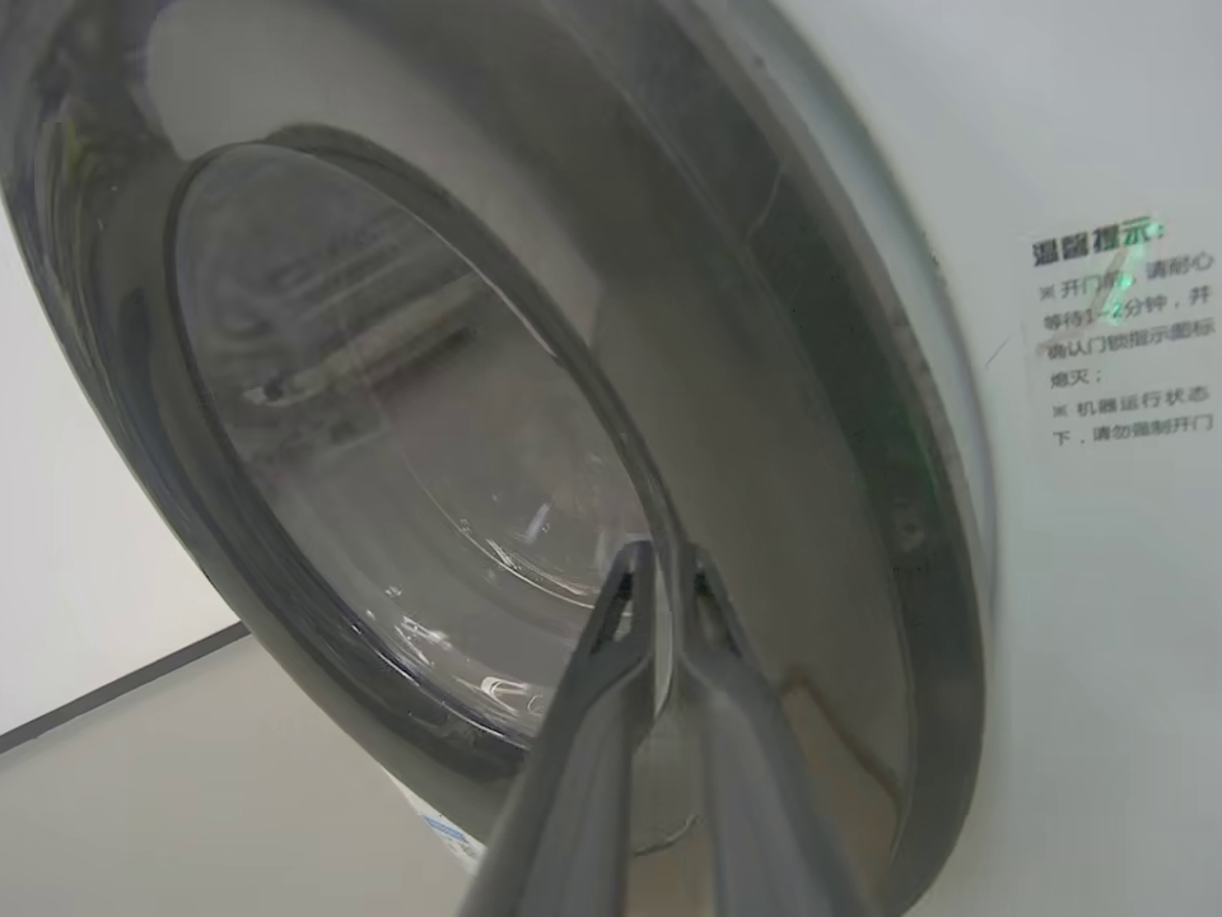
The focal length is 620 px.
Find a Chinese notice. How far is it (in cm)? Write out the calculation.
Pixel: (1123, 322)
Edge pixels: (1114, 223), (1135, 447)
Size in the image = sqrt((1135 - 1114)^2 + (447 - 223)^2) = 225 px
Physical size ≈ 3.9 cm
Distance = focal length * physical size / size in the image = 620 * 3.9 / 225 = 10.7 cm
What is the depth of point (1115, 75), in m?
0.090
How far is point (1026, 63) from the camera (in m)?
0.094
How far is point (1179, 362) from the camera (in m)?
0.099
